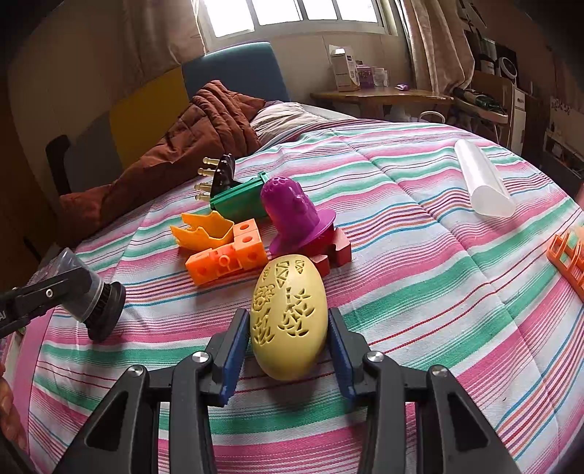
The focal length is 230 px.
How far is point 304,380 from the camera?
99 millimetres

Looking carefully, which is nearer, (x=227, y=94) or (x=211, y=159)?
(x=211, y=159)

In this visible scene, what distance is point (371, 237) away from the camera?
0.525ft

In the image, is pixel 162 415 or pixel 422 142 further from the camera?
pixel 422 142

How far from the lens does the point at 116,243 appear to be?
26.2 cm

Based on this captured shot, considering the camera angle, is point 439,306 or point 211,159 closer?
point 439,306

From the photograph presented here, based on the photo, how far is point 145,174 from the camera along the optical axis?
12.25 inches

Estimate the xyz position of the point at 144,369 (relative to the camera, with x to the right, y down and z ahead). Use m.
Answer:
(-0.053, 0.043, 0.064)

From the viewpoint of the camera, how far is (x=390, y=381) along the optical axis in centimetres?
6.1

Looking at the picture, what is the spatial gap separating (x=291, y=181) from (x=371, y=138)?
0.833 feet

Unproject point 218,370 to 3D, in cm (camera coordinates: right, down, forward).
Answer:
(-2.5, 4.2, 7.2)

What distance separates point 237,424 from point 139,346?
9.8 centimetres

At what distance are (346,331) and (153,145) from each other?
952 millimetres

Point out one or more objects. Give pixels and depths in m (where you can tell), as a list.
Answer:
- red block [337, 250]: 0.142 m
- purple perforated cone [292, 215]: 0.149 m
- yellow carved egg [288, 317]: 0.100 m
- orange scoop [204, 231]: 0.174 m
- clear tube [481, 182]

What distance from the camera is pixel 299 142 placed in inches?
13.93

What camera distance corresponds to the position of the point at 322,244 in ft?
0.479

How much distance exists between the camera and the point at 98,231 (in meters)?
0.317

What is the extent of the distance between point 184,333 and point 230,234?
0.086 metres
